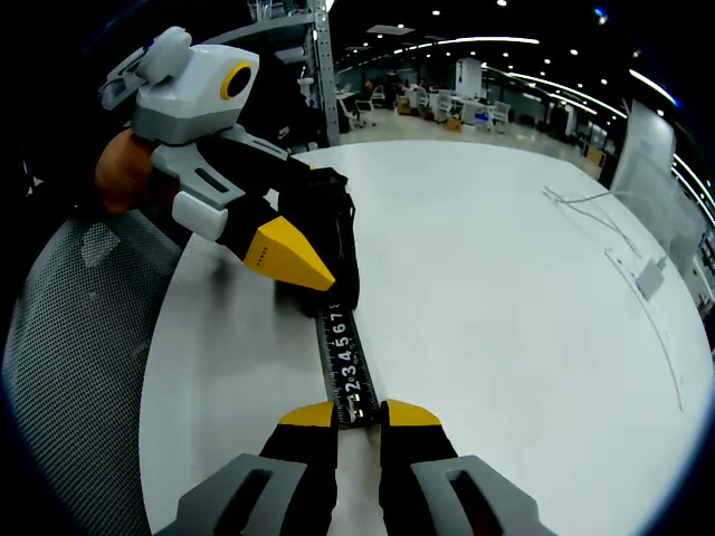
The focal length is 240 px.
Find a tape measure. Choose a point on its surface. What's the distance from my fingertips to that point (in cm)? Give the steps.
Where the fingertips would meet: at (368, 392), depth: about 12.5 cm
Tape measure: at (349, 384), depth: about 11.4 cm
Ahead = object depth - fingertip depth = 11.4 - 12.5 = -1.1 cm
Right of the fingertips: about -1.0 cm
Down from the fingertips: about -1.0 cm
Total distance = sqrt(ahead^2 + right^2 + down^2) = sqrt((-1.1)^2 + (-1.0)^2 + (-1.0)^2) = 1.8 cm
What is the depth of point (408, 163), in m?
0.351
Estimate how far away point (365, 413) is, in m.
0.105
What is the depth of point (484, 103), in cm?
323.0
